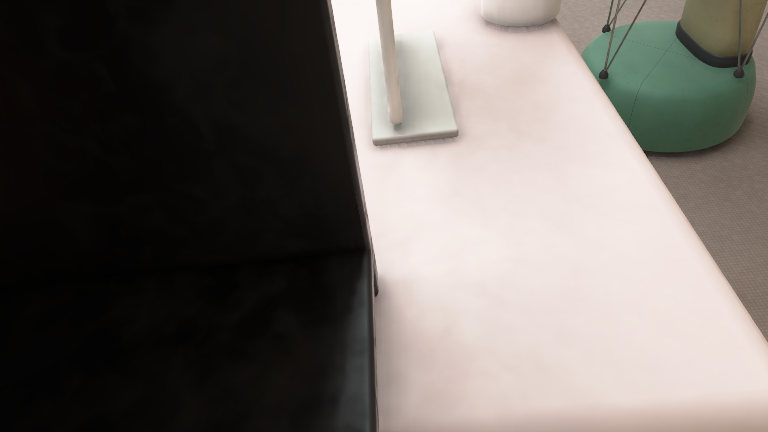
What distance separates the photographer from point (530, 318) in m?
0.451

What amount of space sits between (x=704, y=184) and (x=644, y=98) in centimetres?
30.2

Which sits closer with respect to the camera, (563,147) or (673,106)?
(563,147)

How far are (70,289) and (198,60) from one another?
0.771 feet

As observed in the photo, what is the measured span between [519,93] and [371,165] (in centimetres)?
22.2

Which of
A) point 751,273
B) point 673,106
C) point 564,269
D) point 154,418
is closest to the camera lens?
point 154,418

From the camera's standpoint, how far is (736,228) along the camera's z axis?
4.849 ft

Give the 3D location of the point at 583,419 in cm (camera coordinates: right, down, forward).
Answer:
(13.9, 14.1, 38.8)

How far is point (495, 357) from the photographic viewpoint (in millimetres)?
428

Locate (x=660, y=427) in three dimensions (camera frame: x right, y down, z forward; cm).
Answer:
(19.0, 14.5, 38.4)

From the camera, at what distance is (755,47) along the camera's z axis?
2141 millimetres

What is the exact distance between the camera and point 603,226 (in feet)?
1.697

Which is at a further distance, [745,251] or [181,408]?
[745,251]

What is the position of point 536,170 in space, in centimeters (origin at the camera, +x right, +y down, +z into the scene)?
(16.0, -4.8, 58.7)

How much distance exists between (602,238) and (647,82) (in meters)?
1.339

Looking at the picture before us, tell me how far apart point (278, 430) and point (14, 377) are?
199 millimetres

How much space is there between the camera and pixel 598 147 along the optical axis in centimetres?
60.4

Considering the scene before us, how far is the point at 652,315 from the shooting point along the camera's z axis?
0.441 metres

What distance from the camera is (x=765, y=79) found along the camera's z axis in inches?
77.74

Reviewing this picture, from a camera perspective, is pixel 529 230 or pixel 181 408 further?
pixel 529 230

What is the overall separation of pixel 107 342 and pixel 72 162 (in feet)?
0.425

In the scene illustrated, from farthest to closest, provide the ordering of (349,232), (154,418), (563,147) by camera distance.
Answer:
(563,147) > (349,232) > (154,418)

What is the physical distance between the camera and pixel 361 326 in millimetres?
387
